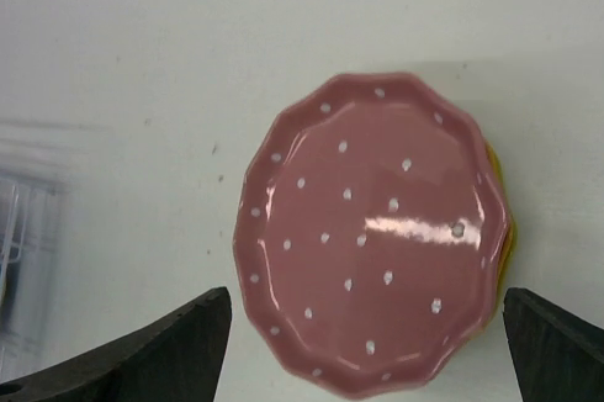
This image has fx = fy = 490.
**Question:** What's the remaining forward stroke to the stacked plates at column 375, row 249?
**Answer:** 9.6 cm

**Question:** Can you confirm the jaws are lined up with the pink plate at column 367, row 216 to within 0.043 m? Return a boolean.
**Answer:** false

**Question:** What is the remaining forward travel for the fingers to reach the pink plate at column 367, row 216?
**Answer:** 11.2 cm

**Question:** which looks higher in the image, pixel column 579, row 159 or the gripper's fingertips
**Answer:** pixel column 579, row 159

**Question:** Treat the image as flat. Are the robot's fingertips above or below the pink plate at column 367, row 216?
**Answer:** below

